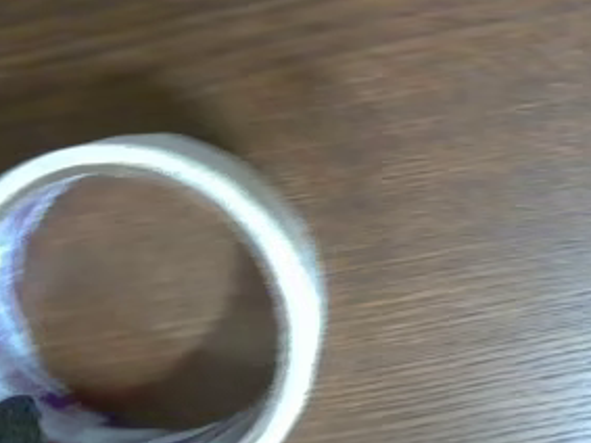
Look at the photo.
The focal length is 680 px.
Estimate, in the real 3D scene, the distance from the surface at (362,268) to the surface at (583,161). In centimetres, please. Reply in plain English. The straight-line distance between the surface at (362,268) and the surface at (583,161) is 6.5 cm.
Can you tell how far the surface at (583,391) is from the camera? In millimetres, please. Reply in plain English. The z-distance from the camera to the surface at (583,391) is 184 mm.
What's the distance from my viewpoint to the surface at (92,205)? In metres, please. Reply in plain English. The camera sees the surface at (92,205) at a depth of 0.190 m.
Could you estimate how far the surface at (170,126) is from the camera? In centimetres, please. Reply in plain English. The range from the camera to the surface at (170,126) is 18.2 cm.
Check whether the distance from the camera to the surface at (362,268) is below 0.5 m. Yes.
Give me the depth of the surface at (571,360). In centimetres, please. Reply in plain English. Relative to the camera, the surface at (571,360) sits at a depth of 18.3 cm.
